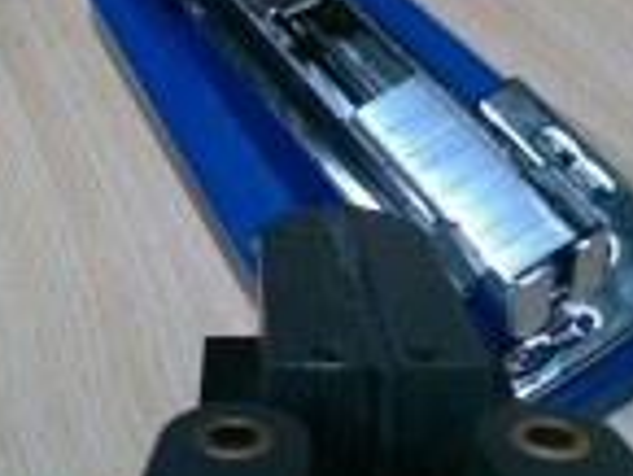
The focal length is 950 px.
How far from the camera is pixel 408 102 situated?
0.139 metres

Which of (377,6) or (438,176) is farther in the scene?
(377,6)

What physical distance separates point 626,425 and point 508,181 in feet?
0.141

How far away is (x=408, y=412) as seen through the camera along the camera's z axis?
7.7 centimetres

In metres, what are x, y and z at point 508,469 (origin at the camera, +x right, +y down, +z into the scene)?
(0.013, 0.016, 0.068)

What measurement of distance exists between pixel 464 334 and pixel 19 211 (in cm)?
12.2

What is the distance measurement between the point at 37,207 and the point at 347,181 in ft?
0.226

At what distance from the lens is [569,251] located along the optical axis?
12.4 cm

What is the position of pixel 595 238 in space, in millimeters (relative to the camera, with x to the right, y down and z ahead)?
(35, 0, 124)

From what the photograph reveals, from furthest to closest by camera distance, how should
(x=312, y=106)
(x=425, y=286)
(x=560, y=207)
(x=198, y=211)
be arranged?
(x=198, y=211) > (x=312, y=106) > (x=560, y=207) > (x=425, y=286)

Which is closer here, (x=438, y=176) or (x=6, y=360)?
(x=438, y=176)

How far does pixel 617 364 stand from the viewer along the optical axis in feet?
0.457

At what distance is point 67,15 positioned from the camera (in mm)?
208

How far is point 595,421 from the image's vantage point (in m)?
0.074

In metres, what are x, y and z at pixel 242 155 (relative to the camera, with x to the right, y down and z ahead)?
(-0.013, -0.015, 0.167)

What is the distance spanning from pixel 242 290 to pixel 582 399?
5.9 cm

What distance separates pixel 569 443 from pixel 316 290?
2.7 centimetres

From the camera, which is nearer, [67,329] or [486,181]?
[486,181]

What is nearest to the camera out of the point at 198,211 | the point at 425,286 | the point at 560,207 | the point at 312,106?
the point at 425,286

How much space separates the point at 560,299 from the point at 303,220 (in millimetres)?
45

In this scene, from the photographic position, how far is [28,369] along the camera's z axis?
16.3 cm

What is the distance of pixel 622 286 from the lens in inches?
5.46

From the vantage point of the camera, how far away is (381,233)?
101 millimetres
